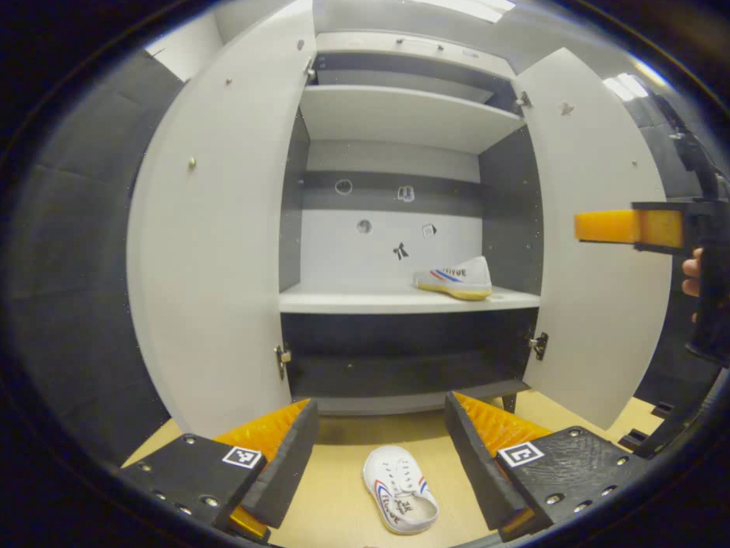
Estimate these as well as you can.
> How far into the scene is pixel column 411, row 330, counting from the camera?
That's 23.2 inches.
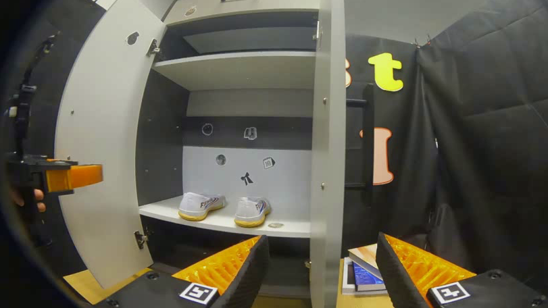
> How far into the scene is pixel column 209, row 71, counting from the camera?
That's 22.3 inches.
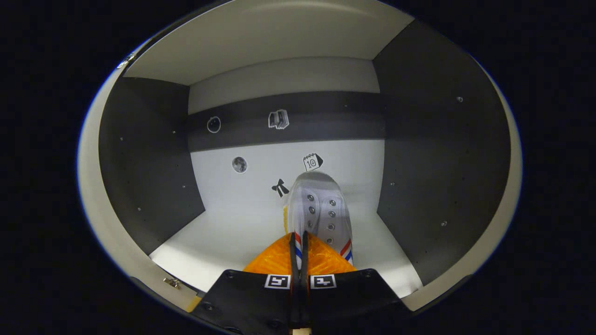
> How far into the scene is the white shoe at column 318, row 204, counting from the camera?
That's 6.2 inches.
